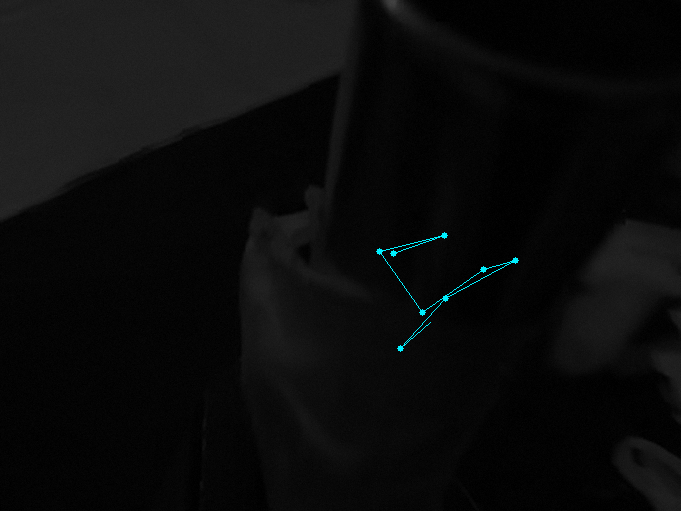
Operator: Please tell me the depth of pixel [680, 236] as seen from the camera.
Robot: 84.7 centimetres.
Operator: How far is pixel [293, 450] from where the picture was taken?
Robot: 6.2 centimetres.
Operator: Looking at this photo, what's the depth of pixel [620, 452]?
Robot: 70.3 centimetres.
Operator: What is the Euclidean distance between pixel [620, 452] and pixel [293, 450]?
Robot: 70.3 centimetres.
